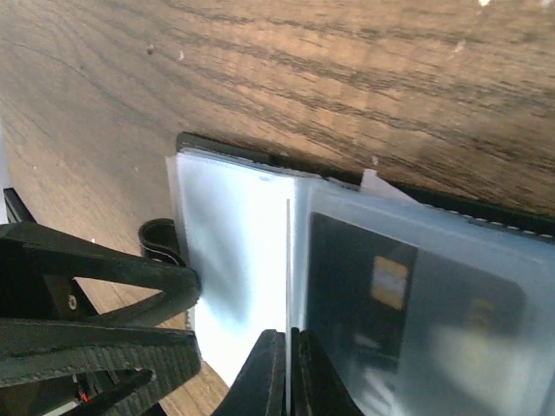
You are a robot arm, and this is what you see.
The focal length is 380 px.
From the lens, the surface at [321, 291] is about 4 in away.
From the lens, the dark card at pixel [391, 304] is about 4 in away.
From the lens, the surface at [197, 384] is about 8 in away.
From the lens, the surface at [499, 92] is about 3 in away.
